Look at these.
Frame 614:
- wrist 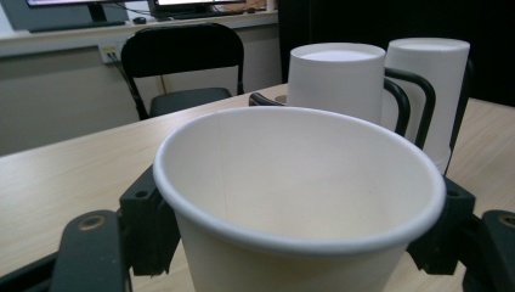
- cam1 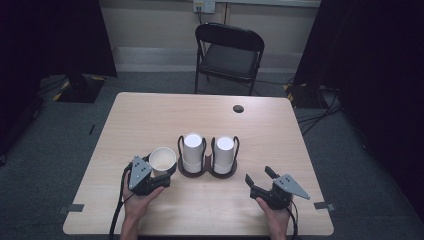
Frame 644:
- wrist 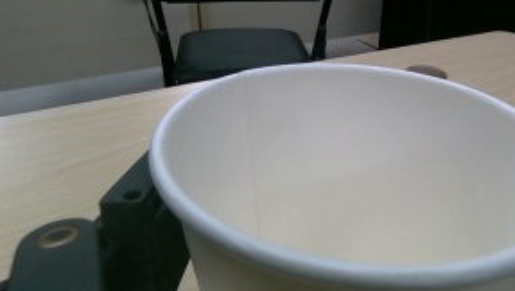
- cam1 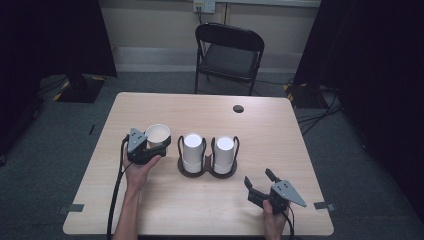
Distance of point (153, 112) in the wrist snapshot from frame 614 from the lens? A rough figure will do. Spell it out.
One hundred fourteen centimetres.
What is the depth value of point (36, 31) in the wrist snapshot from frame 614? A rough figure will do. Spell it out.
One hundred thirty-two centimetres.
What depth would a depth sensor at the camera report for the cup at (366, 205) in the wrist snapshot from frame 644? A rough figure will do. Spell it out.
Eleven centimetres.
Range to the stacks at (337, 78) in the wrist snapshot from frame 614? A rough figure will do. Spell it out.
Fourteen centimetres.
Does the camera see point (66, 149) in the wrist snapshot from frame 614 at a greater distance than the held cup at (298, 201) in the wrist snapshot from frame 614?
Yes.
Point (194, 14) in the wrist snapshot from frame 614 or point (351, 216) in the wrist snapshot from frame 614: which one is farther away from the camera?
Point (194, 14) in the wrist snapshot from frame 614.
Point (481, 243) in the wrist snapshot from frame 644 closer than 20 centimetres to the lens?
Yes.
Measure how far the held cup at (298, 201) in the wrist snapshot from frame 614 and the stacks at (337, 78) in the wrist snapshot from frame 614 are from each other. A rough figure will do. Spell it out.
Seven centimetres.
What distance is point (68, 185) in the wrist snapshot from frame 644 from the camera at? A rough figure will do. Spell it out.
Twenty-nine centimetres.
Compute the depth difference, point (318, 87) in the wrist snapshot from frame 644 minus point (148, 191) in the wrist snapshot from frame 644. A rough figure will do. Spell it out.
Three centimetres.
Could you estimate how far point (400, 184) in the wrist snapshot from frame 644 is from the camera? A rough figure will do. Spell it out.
Ten centimetres.
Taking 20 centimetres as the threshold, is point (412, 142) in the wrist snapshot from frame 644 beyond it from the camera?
No.
